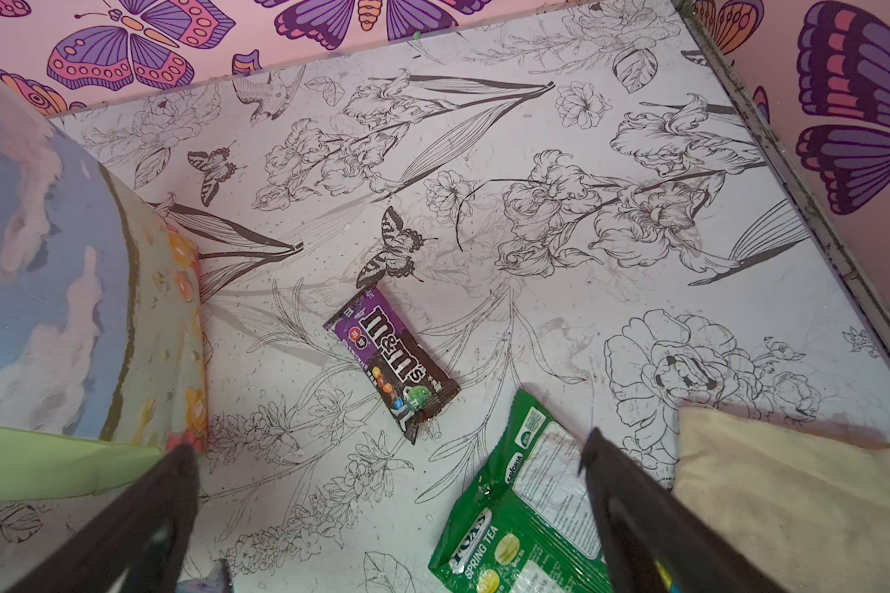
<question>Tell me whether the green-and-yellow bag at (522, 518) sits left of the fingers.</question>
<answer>no</answer>
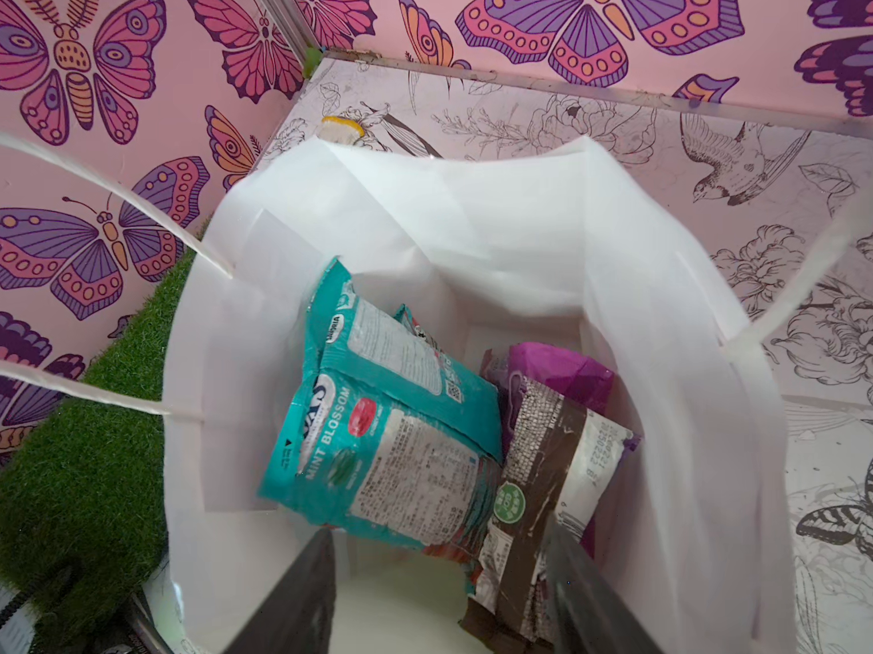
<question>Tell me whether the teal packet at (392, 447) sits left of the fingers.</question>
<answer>yes</answer>
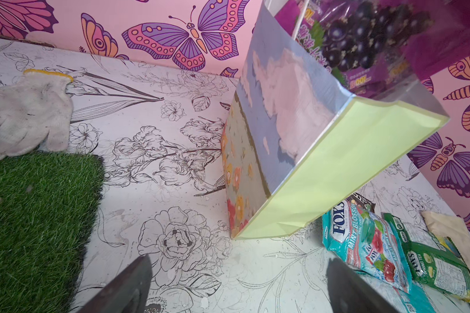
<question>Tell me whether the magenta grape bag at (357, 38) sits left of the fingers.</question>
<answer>no</answer>
